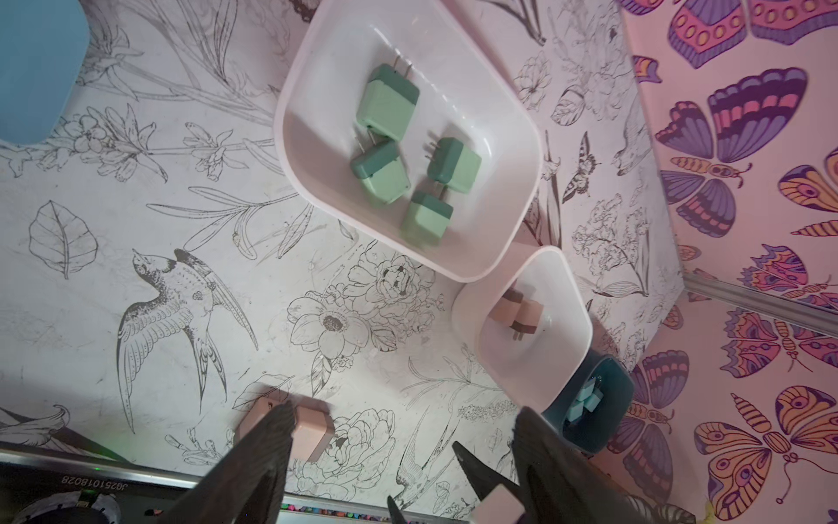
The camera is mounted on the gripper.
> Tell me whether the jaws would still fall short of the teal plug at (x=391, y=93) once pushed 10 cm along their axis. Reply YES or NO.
YES
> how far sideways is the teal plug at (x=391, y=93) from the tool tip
left 1.2 cm
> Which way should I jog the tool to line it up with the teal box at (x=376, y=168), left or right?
left
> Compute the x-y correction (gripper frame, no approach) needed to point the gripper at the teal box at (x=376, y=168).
left 2.5 cm; up 3.6 cm
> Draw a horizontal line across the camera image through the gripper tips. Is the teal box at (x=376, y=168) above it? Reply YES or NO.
YES
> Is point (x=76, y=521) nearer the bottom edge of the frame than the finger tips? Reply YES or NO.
YES
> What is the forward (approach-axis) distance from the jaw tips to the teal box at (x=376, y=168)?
20.5 cm
